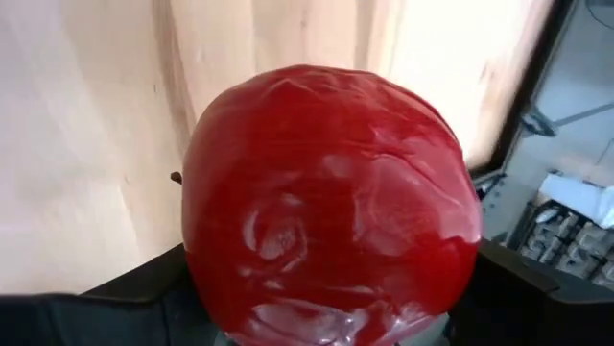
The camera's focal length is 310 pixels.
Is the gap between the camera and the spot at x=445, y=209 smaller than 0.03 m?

No.

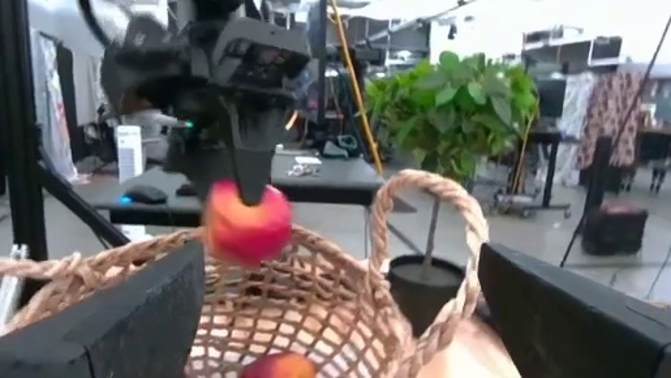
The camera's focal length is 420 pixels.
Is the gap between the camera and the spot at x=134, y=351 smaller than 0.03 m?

No.

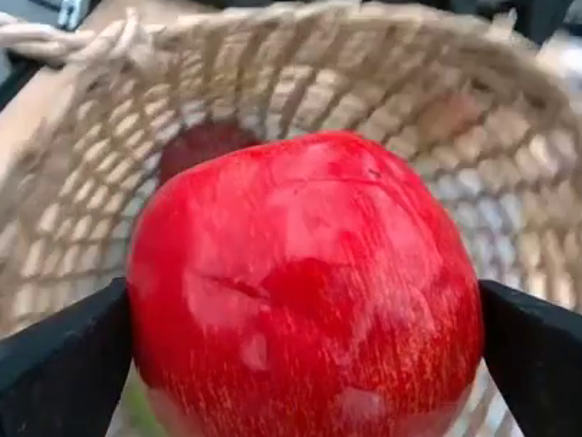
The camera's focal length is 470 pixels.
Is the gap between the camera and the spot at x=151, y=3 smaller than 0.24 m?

No.

